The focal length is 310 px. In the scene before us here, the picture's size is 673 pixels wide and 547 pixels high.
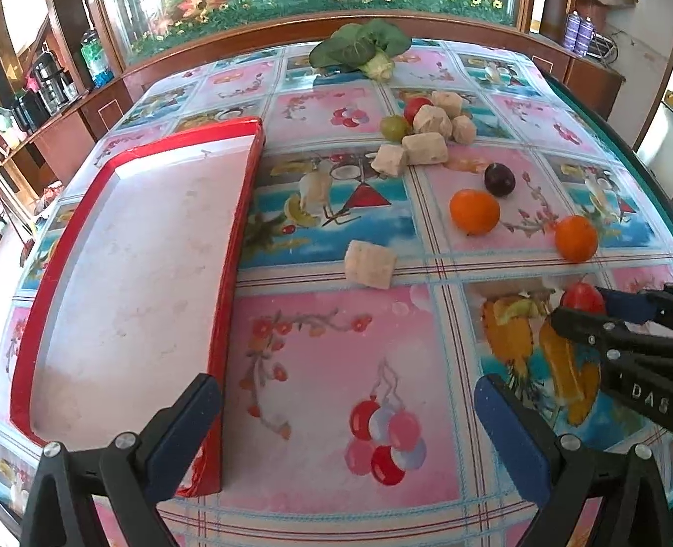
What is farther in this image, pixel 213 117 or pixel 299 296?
pixel 213 117

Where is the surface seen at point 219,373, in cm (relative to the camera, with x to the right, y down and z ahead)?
(-6.0, 5.0, 14.0)

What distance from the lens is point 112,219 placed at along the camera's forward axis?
24.0 centimetres

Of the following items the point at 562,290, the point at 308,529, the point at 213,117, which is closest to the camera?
the point at 308,529

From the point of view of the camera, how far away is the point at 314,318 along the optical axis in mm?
173

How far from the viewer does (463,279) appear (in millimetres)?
179

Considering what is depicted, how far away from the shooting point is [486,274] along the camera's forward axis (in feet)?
0.59

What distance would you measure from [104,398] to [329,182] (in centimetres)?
23.2

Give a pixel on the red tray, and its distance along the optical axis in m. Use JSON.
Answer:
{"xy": [232, 244], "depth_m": 0.169}

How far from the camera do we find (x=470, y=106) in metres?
0.31

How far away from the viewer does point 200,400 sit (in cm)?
8.9

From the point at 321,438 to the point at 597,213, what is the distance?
297 mm

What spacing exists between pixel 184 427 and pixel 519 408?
104 millimetres

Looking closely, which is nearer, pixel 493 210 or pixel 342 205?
pixel 493 210

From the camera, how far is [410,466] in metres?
0.12

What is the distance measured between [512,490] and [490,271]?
13.5cm

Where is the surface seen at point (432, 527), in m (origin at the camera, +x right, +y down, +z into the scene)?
(0.045, 0.120, 0.102)

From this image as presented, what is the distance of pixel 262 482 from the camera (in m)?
0.12

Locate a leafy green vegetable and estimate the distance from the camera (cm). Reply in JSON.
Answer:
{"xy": [361, 45], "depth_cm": 32.2}
